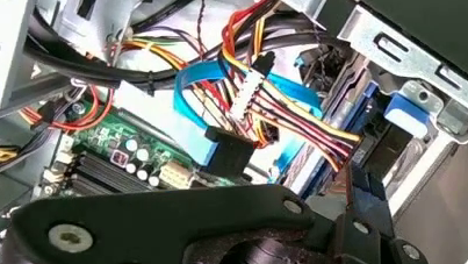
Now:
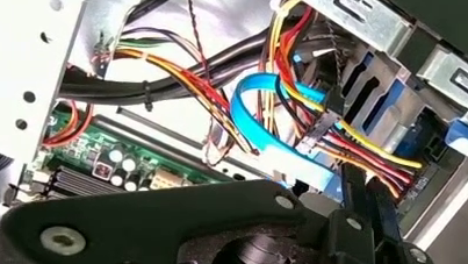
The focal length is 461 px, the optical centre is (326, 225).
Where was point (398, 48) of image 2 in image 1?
[318, 10]
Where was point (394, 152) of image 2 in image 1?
[340, 128]
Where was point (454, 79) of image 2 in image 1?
[377, 43]
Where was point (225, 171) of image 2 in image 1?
hidden
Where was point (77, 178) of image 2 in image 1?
[97, 163]
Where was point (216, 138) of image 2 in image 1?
hidden
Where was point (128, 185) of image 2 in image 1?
[140, 173]
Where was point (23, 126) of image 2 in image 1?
out of view
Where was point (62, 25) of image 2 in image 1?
out of view
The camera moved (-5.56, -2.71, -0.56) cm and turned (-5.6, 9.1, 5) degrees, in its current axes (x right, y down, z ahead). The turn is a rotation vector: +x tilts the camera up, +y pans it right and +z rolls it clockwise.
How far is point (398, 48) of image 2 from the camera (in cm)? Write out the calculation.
Match in image 1: (318, 10)
Lens distortion: small
Corrected for the turn = (318, 10) rotated by (5.6, -9.1, -5) degrees = (219, -48)
Disparity in x = 219 - 398 = -179 px
Pixels from centre = 219 - 326 = -107 px
Depth = (focal length * move right - pixels from centre * move ahead) / disparity = (461 * (-5.56) - (-107) * (-0.56)) / (-179) = (-2563.16 - 59.92) / (-179) = -2623.08 / (-179) = 14.7 cm
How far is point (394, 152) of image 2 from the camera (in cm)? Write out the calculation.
Match in image 1: (340, 128)
Lens distortion: small
Corrected for the turn = (340, 128) rotated by (5.6, -9.1, -5) degrees = (255, 81)
Disparity in x = 255 - 394 = -139 px
Pixels from centre = 255 - 326 = -71 px
Depth = (focal length * move right - pixels from centre * move ahead) / disparity = (461 * (-5.56) - (-71) * (-0.56)) / (-139) = (-2563.16 - 39.76) / (-139) = -2602.92 / (-139) = 18.7 cm
